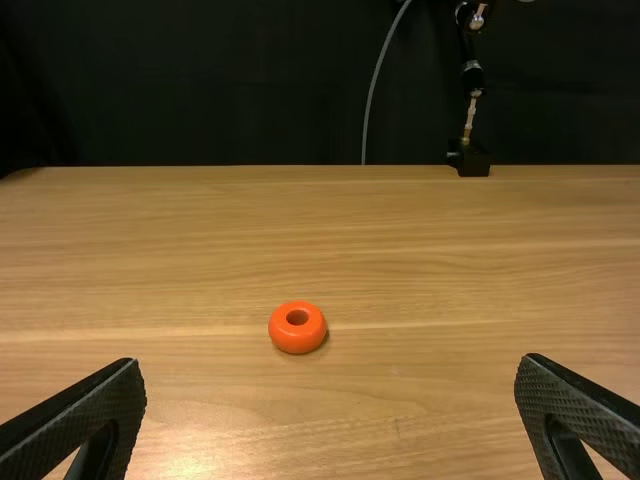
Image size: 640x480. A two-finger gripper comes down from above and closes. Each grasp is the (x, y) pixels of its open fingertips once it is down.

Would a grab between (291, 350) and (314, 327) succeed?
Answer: No

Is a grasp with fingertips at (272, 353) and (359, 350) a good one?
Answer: No

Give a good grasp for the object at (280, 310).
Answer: [[255, 335], [338, 333]]

